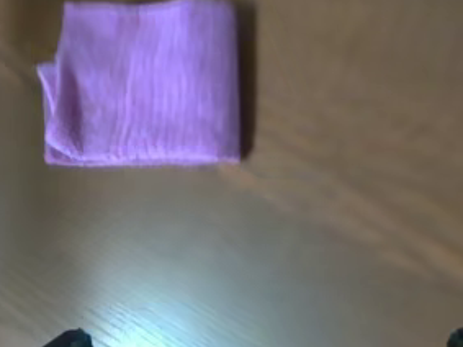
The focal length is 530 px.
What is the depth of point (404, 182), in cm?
38.5
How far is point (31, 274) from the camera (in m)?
0.44
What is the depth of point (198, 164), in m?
0.42
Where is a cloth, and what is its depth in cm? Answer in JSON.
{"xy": [141, 74], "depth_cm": 40.2}
